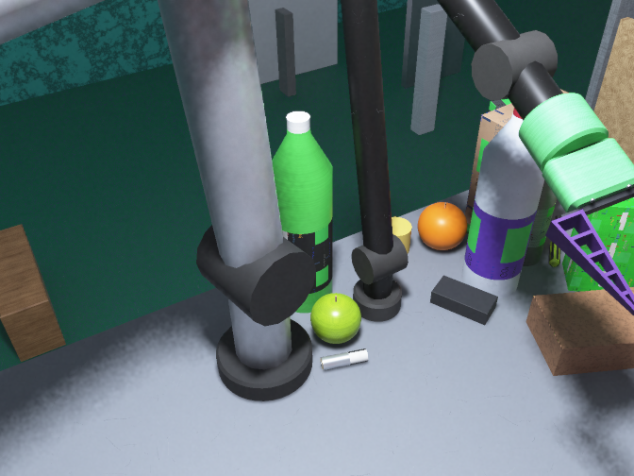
How far from the spot at pixel (410, 266) is the spot at pixel (444, 274)?
[A] 3.4 centimetres
[B] 2.0 centimetres
[C] 5.6 centimetres
C
How much further from the lens than the bottle at (307, 200) is the screwdriver at (554, 254)?
[A] 20.4 centimetres
[B] 56.6 centimetres
[C] 28.7 centimetres
[D] 40.3 centimetres
A
Could you check which is nearer to the camera, the spot at pixel (410, 266) or the spot at pixel (400, 266)?
[A] the spot at pixel (400, 266)
[B] the spot at pixel (410, 266)
A
I want to know how far the battery at (343, 359) is from the spot at pixel (434, 250).
[A] 29.8 centimetres
[B] 13.3 centimetres
[C] 19.9 centimetres
[D] 44.5 centimetres
A
depth from camera for the spot at pixel (479, 222)
[A] 91.3 centimetres
[B] 190.2 centimetres
[C] 825.2 centimetres
[D] 396.2 centimetres
A
Tell me the distance from the viewpoint to the battery at (343, 359).
[A] 36.7 centimetres
[B] 56.4 centimetres
[C] 133.5 centimetres
[D] 86.8 centimetres
D
